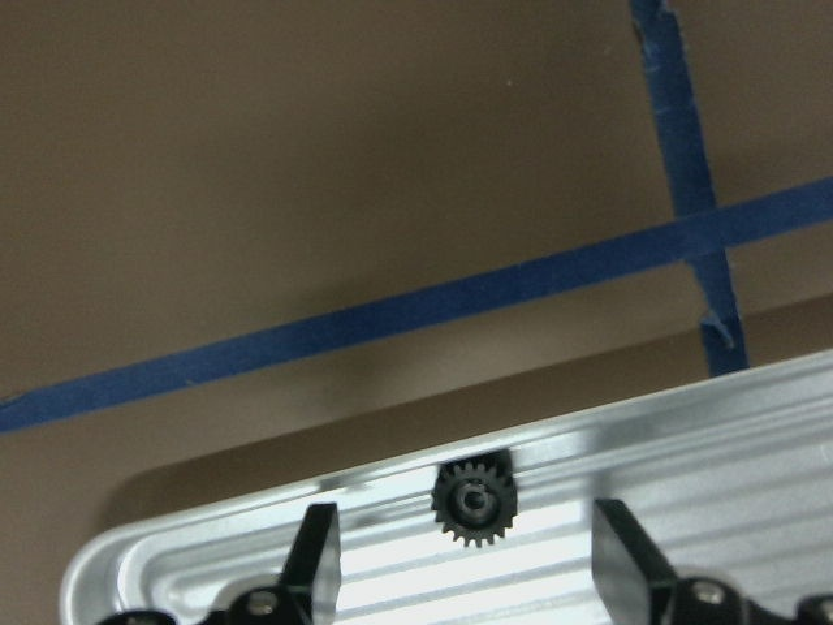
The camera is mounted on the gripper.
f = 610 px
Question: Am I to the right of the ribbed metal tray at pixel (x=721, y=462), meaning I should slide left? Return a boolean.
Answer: false

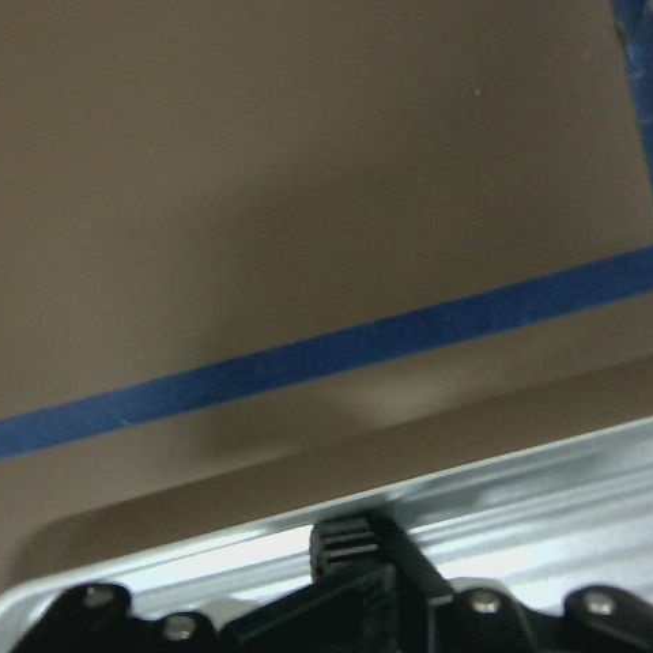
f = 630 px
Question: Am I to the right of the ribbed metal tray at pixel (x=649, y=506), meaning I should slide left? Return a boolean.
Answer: false

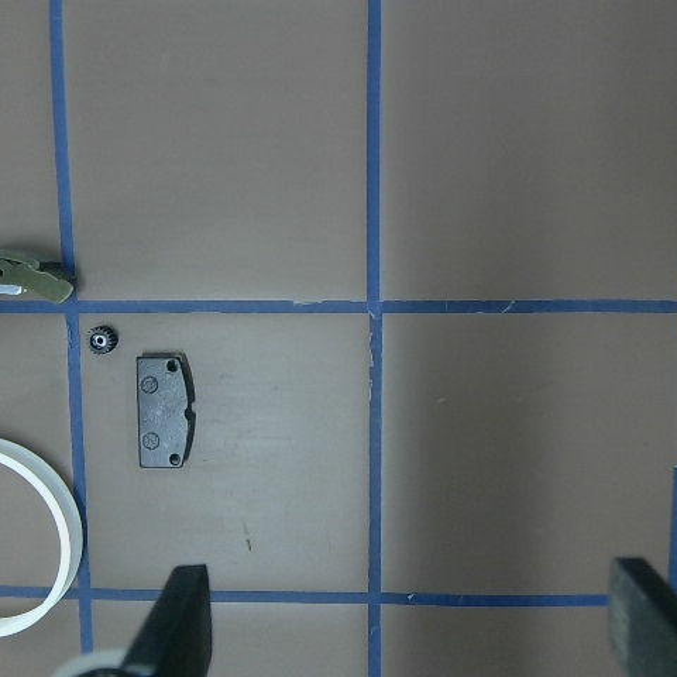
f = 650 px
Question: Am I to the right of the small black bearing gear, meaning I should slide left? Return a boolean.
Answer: true

